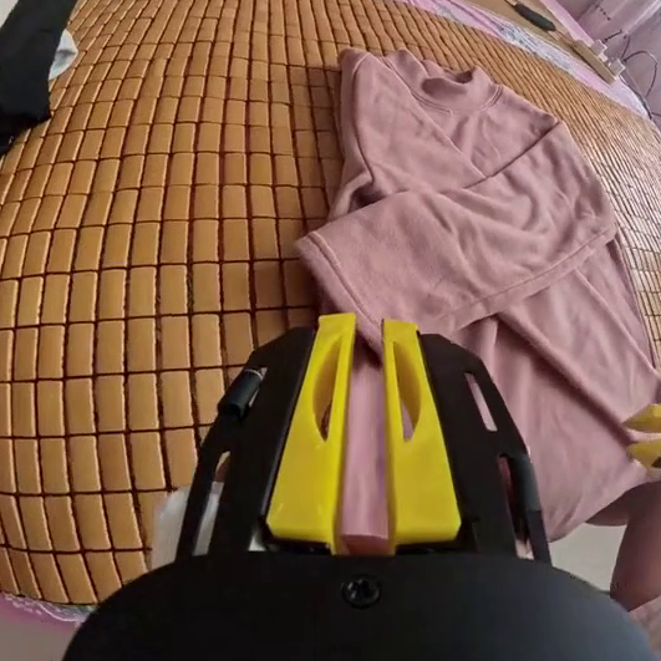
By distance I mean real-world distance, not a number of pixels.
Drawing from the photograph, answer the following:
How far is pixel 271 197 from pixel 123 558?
285mm

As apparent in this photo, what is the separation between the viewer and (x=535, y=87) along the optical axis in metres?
0.497

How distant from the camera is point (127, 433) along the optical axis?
203 mm

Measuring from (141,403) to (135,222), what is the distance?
5.36 inches

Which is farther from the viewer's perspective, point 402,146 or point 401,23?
point 401,23

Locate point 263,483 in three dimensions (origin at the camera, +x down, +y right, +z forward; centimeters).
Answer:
(3.2, -1.5, 7.0)

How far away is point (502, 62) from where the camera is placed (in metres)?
0.494

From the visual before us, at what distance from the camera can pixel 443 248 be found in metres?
0.283

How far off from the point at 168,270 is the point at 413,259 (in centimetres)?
18.9

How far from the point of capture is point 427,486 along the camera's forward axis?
68mm

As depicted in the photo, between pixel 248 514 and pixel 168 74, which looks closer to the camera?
pixel 248 514

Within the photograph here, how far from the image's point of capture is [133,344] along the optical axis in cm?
21.9

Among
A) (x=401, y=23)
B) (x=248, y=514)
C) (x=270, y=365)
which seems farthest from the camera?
(x=401, y=23)

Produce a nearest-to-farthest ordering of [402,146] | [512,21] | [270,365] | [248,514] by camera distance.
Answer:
[248,514] → [270,365] → [402,146] → [512,21]

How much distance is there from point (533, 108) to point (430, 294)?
41.2 centimetres

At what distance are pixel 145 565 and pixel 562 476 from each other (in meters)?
0.344

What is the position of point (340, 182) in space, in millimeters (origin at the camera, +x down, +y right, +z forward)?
(-132, 7, 298)

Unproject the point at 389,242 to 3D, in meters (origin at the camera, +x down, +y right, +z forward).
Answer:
(-0.071, 0.046, 0.273)

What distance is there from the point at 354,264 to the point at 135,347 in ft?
0.545

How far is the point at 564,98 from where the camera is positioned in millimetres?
525

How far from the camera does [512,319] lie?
0.289 meters

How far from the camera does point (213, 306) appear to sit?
0.786 ft

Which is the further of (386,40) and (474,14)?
(474,14)
